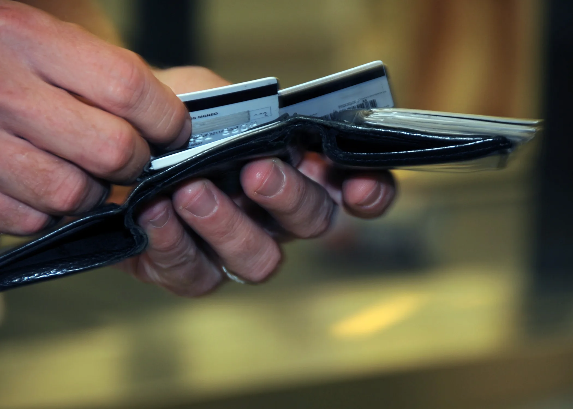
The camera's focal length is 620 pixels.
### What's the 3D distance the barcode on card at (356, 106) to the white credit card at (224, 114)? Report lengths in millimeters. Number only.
52

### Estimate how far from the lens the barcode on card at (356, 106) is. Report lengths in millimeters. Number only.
244

